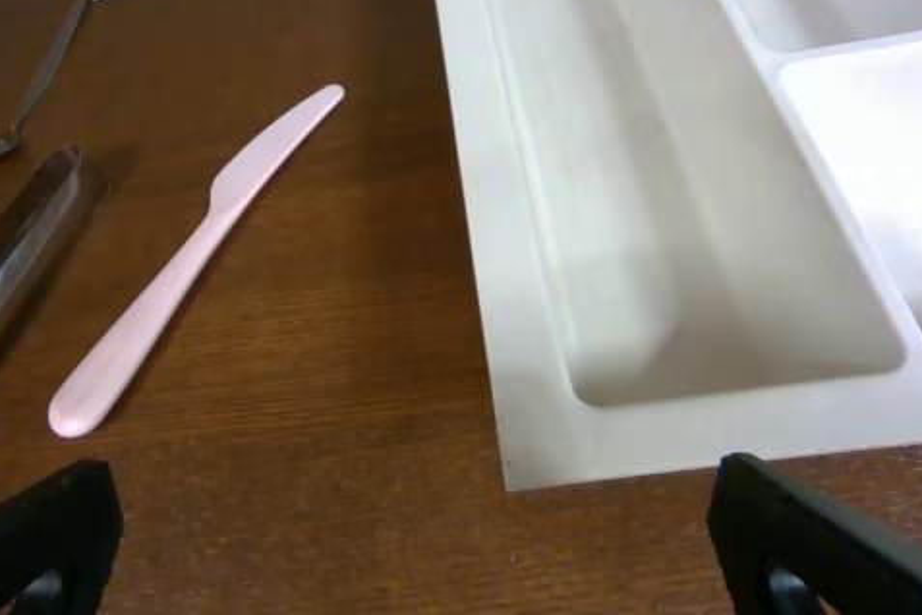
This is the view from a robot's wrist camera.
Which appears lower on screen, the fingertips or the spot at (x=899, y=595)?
In the image, the spot at (x=899, y=595) appears lower than the fingertips.
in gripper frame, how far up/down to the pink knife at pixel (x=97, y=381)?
The up/down offset of the pink knife at pixel (x=97, y=381) from the tool axis, in the gripper's own frame, is 5.9 cm down.
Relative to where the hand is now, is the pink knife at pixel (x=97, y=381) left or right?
With the gripper as reference, the pink knife at pixel (x=97, y=381) sits to the left.
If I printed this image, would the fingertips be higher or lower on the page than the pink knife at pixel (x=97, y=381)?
The fingertips are lower in the image.
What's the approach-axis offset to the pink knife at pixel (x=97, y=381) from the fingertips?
Along the tool axis, the pink knife at pixel (x=97, y=381) sits beyond the tool tip by 10.8 cm.
